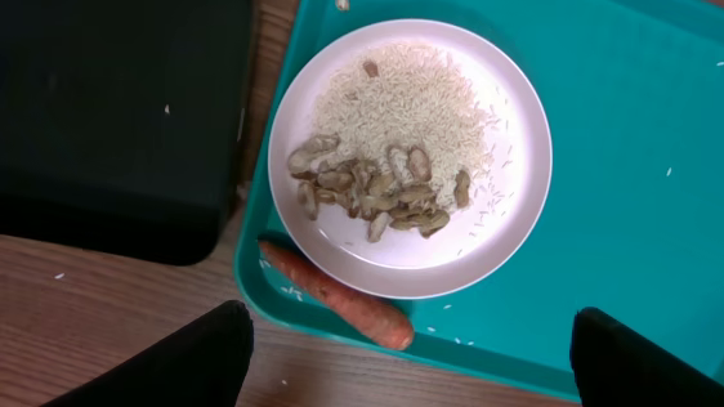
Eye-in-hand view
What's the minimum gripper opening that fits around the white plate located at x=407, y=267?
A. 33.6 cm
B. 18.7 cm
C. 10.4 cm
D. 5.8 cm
B
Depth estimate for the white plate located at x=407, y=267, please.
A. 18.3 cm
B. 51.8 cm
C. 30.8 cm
C
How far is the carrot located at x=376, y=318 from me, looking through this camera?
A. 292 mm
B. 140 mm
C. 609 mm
A
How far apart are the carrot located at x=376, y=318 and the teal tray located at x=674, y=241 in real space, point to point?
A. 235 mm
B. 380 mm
A
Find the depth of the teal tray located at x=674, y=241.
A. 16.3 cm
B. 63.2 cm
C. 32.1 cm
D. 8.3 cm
C
